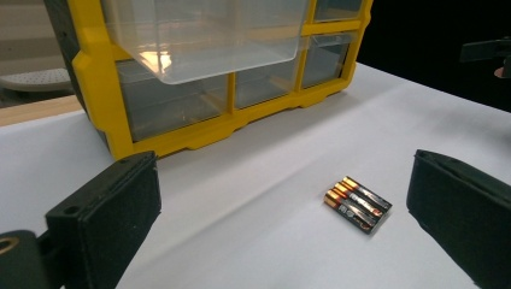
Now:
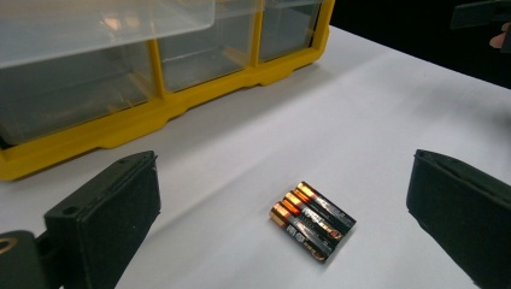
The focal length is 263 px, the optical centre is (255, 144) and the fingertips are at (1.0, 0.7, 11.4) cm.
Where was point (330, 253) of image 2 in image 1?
[374, 225]
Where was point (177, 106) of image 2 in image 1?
[241, 120]
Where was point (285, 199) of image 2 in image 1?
[334, 187]
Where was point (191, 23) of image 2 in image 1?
[280, 57]
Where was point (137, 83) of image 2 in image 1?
[210, 102]
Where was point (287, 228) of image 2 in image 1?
[339, 208]
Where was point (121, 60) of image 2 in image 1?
[196, 85]
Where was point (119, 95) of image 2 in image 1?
[198, 110]
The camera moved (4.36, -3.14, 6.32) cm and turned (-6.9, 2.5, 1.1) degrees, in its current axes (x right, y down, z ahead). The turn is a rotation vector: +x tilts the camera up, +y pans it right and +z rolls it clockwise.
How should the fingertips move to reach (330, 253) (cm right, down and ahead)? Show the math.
In image 1: (374, 225)
Lens distortion: small
With the camera's turn undone = (374, 225) rotated by (6.9, -2.5, -1.1) degrees = (358, 188)
Disparity in y = 188 - 253 = -65 px
Pixels from centre = 188 - 144 = 44 px
Depth = (focal length * move down - pixels from centre * move ahead) / disparity = (263 * (-3.14) - 44 * 6.32) / (-65) = (-825.82 - 278.08) / (-65) = -1103.9 / (-65) = 17.0 cm
Right of the camera = (x - centre x) * depth / focal length = (330 - 255) * 17.0 / 263 = 4.8 cm
Down from the camera = (y - centre y) * depth / focal length = (253 - 144) * 17.0 / 263 = 7.0 cm
From the fingertips = (right, down, depth) - fingertips = (4.8, 7.0, 17.0) - (1.0, 0.7, 11.4) = (3.8, 6.3, 5.6) cm
If I closed now, would that point be between the fingertips? no
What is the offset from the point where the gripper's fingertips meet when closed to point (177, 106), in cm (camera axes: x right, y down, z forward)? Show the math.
In image 1: (241, 120)
Lens distortion: small
With the camera's turn undone = (241, 120) rotated by (6.9, -2.5, -1.1) degrees = (228, 88)
Disparity in x = 228 - 177 = 51 px
Pixels from centre = 228 - 255 = -27 px
Depth = (focal length * move right - pixels from centre * move ahead) / disparity = (263 * 4.36 - (-27) * 6.32) / 51 = (1146.68 - (-170.64)) / 51 = 1317.32 / 51 = 25.8 cm
Right of the camera = (x - centre x) * depth / focal length = (177 - 255) * 25.8 / 263 = -7.7 cm
Down from the camera = (y - centre y) * depth / focal length = (106 - 144) * 25.8 / 263 = -3.7 cm
From the fingertips = (right, down, depth) - fingertips = (-7.7, -3.7, 25.8) - (1.0, 0.7, 11.4) = (-8.7, -4.4, 14.4) cm
If I closed now, would that point be between the fingertips? no
